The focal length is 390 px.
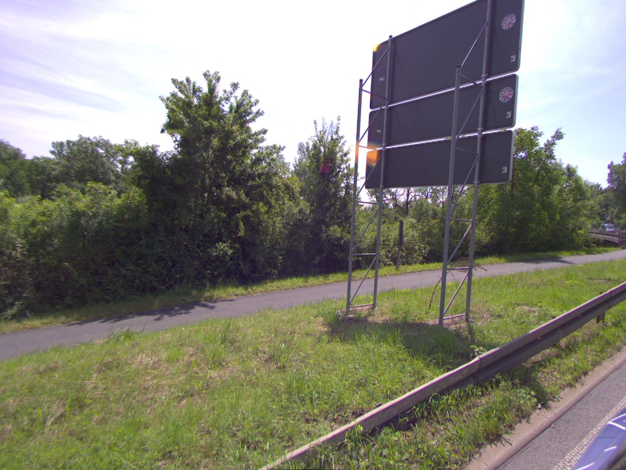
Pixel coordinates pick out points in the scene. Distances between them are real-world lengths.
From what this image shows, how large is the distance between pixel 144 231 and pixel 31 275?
2.76 m

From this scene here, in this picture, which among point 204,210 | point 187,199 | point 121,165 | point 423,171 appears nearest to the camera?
point 423,171

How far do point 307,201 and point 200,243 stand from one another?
4.43 meters

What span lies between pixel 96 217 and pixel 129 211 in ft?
2.75

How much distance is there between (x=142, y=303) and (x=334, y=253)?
704 centimetres

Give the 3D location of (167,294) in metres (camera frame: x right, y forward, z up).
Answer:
(-3.93, 10.48, -1.55)

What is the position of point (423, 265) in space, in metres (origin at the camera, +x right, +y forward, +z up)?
(4.39, 15.51, -1.17)

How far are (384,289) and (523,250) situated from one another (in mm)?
16031

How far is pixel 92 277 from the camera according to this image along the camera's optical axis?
9.88 m

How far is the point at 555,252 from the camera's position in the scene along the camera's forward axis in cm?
2127

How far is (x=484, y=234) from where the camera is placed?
19189 millimetres

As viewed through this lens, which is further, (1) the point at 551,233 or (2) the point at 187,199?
(1) the point at 551,233

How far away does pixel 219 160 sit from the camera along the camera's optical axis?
39.4 feet

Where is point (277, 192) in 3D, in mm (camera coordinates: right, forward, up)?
(-1458, 15948, 1673)

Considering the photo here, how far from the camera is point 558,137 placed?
69.6 ft

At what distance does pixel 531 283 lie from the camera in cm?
1023

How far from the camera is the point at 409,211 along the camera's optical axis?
20834 mm

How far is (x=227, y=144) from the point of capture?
12.8 m

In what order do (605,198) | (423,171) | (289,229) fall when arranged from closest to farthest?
1. (423,171)
2. (289,229)
3. (605,198)

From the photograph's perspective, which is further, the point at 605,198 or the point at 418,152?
the point at 605,198

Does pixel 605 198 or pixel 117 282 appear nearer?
pixel 117 282

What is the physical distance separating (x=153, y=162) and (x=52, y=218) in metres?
2.82

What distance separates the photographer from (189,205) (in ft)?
38.1
